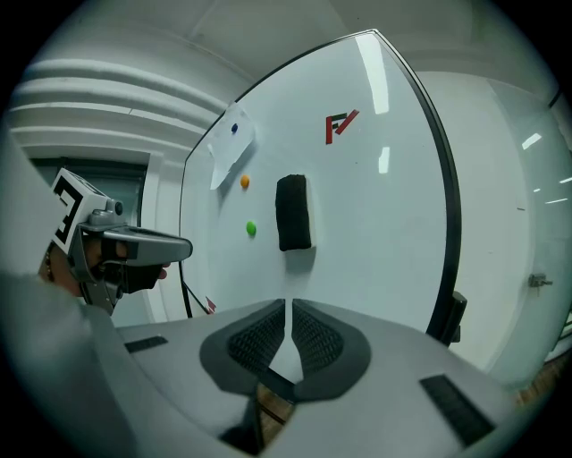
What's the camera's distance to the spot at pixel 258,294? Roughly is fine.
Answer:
286 mm
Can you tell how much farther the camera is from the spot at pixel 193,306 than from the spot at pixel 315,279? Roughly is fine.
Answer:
590 mm
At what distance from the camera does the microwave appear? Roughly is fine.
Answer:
not visible
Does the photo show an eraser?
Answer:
yep
